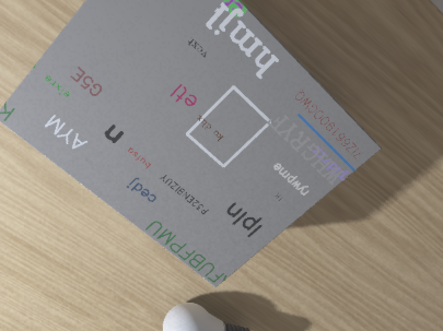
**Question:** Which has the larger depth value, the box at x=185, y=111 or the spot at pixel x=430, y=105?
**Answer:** spot at pixel x=430, y=105

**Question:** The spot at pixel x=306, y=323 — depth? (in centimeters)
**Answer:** 42.7

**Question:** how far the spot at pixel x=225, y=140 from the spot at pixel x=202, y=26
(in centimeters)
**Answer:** 6.6

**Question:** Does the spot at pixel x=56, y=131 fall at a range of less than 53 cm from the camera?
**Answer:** Yes.

